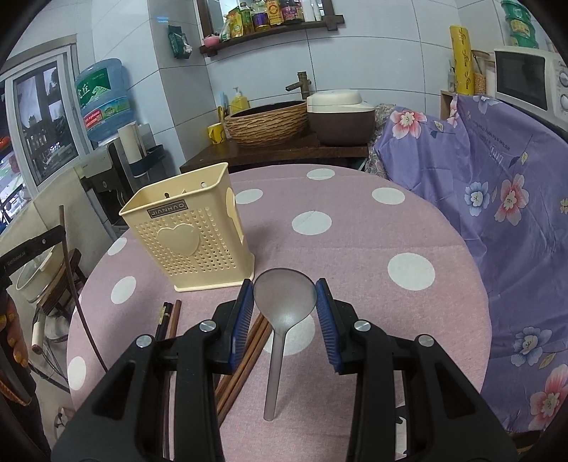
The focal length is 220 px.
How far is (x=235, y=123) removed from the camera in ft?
2.546

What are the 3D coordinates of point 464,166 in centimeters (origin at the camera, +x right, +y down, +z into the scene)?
(68.0, -23.7, 59.0)

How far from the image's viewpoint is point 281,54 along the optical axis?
0.879 metres

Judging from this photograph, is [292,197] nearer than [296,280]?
No

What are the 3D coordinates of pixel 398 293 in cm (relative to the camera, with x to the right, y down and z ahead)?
(14.6, 8.2, 24.5)

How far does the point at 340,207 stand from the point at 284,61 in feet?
3.204

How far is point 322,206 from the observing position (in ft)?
1.412

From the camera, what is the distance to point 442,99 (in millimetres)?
792

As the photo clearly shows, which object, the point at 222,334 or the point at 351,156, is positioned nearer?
the point at 222,334

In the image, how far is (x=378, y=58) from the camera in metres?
0.778

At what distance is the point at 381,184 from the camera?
0.460 meters

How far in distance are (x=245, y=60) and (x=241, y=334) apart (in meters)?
1.300

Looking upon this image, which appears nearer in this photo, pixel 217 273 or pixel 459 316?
pixel 459 316

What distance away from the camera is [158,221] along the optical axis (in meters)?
0.227

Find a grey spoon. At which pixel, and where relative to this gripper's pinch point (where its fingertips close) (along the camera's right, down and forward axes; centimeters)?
(284, 295), offset (-0.1, 0.0, -1.3)

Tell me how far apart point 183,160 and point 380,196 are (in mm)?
910

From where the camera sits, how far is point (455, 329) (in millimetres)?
179

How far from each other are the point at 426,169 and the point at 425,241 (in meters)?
0.438
